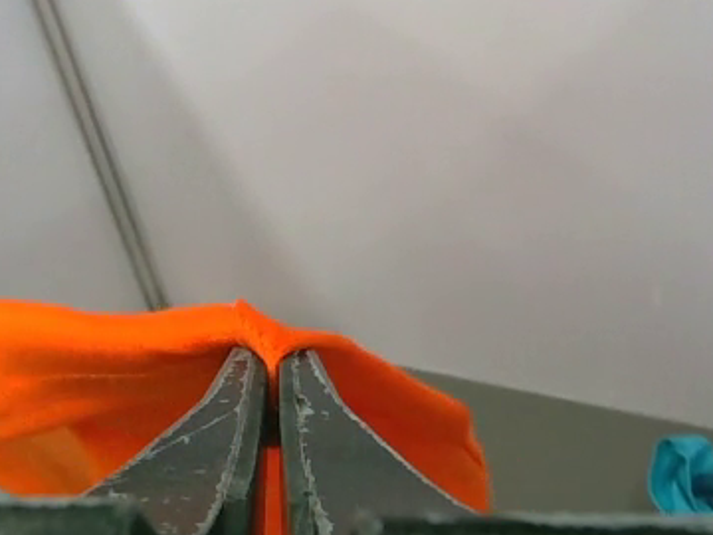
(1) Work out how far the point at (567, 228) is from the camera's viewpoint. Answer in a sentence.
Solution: In this image, the depth of the point at (567, 228) is roughly 34.0 inches.
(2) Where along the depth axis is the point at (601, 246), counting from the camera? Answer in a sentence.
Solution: Judging by eye, the point at (601, 246) is 33.7 inches from the camera.
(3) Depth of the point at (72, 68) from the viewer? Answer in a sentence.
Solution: The point at (72, 68) appears at a camera distance of 42.5 inches.
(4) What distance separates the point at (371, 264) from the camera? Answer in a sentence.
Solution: Seen from the camera, the point at (371, 264) lies at a depth of 40.6 inches.
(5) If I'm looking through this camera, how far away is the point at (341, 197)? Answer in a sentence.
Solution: In camera coordinates, the point at (341, 197) has a depth of 39.0 inches.
